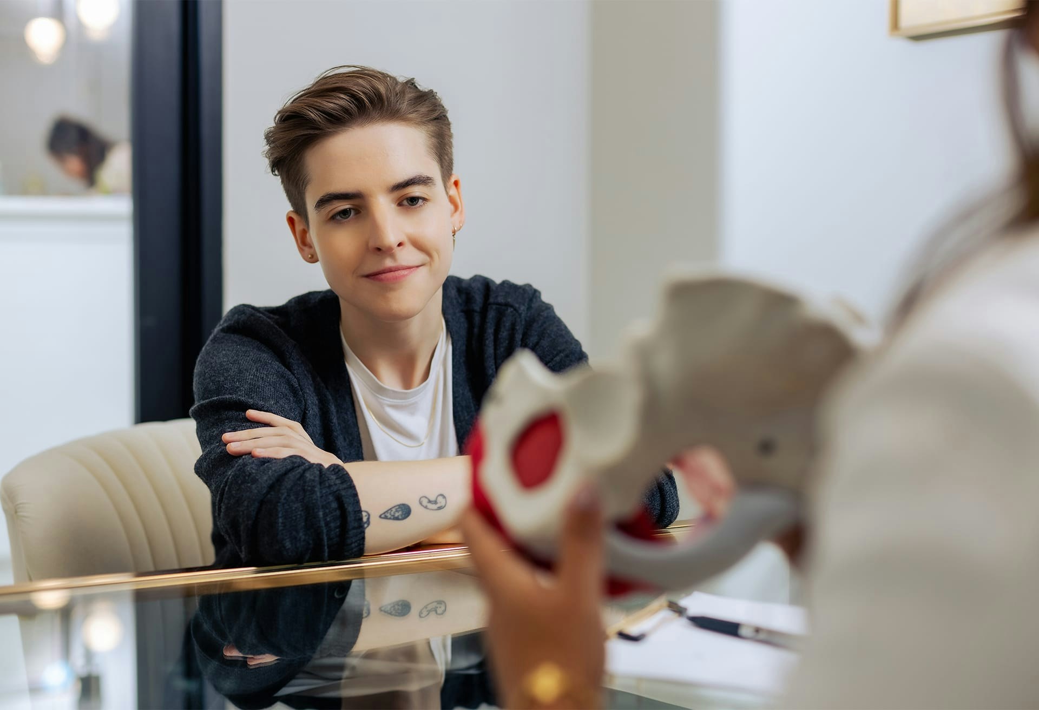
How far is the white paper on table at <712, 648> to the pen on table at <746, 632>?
0.05 m
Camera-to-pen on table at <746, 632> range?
1.36 m
